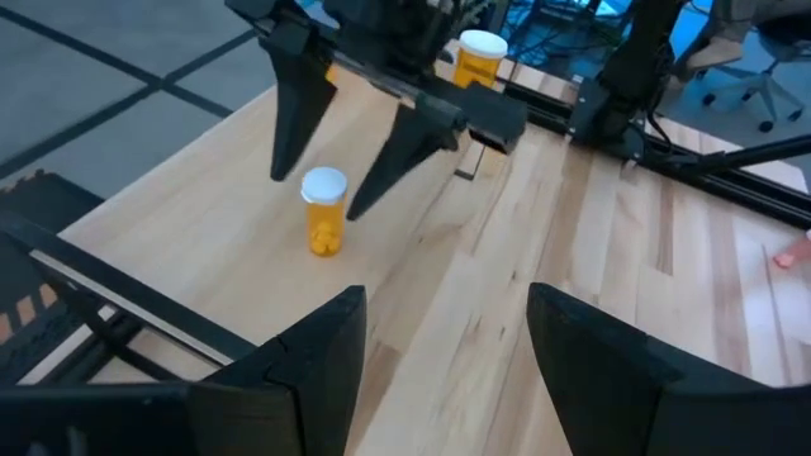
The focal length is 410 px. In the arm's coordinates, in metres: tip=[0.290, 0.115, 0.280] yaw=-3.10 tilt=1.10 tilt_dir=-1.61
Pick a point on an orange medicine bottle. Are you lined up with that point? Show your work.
Orange medicine bottle: at (325, 179)
Where the gripper would land if lowered straight down: below the picture
Offset right in the picture ≈ -0.049 m
Offset up in the picture ≈ 0.126 m
Picture right, in the arm's axes = (cos(yaw), sin(yaw)) = (cos(-3.10), sin(-3.10)) = (-0.999, -0.042)
Picture up, in the arm's axes = (-sin(yaw), cos(yaw)) = (0.042, -0.999)
Move = offset right × picture right + offset up × picture up = -0.049 × (-0.999, -0.042) + 0.126 × (0.042, -0.999) = (0.054, -0.124) m
New position = tip + move = (0.290, 0.115) + (0.054, -0.124) = (0.344, -0.009) m
Distance to move = √(0.054² + (-0.124)²) = 0.135 m
Lined up (within 0.02 m)? 0.135 ≥ 0.02, so no
